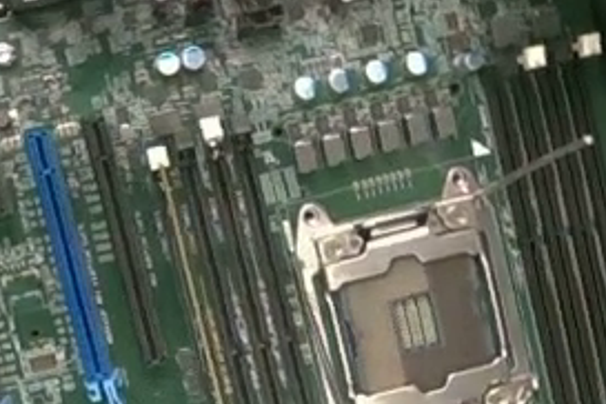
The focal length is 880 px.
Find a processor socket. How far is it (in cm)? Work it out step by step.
Location: (407, 287)
Edge pixels: (317, 337), (508, 294)
Apparent span = sqrt((508 - 317)**2 + (337 - 294)**2) = 196 px
Real span ~ 7.2 cm
Distance from the camera = focal length * real span / apparent span = 880 * 7.2 / 196 = 32.3 cm
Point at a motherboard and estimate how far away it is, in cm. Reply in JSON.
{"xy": [298, 205], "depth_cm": 31.7}
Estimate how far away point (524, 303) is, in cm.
32.3
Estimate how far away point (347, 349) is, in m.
0.316
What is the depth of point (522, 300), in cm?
32.3
